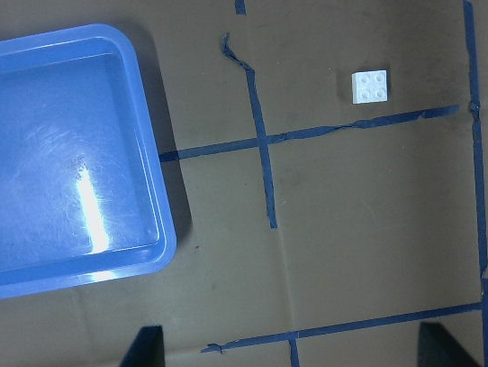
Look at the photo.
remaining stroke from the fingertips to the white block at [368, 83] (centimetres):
28.4
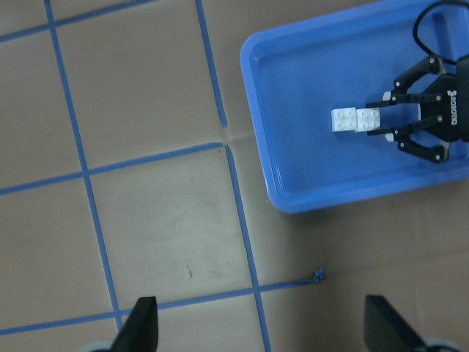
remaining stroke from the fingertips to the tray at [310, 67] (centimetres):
38.5
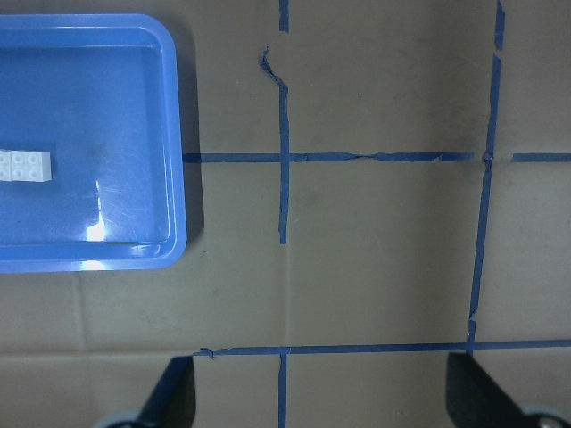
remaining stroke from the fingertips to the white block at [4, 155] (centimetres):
28.9
